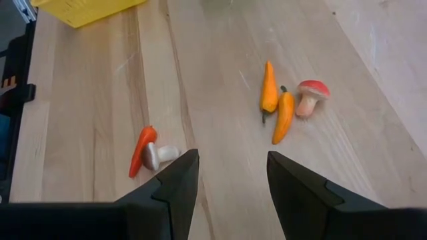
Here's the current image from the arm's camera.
Please say if the red-capped mushroom at (310, 96) is on the left or right of the tool.
a) right b) left
a)
For alignment with the pale mushroom at (148, 153), what lateral step should the arm take?
a) left: 7.8 centimetres b) right: 7.8 centimetres
a)
Looking down the gripper's axis, how far ahead of the tips is the red-capped mushroom at (310, 96)?
a) 4.5 centimetres b) 9.8 centimetres
b)
From the hand camera, give the red-capped mushroom at (310, 96)'s vertical offset from the gripper centerline.
Up: 0.7 centimetres
How much approach distance remains between the fingertips and the pale mushroom at (148, 153)?
a) 5.5 centimetres b) 9.8 centimetres
b)
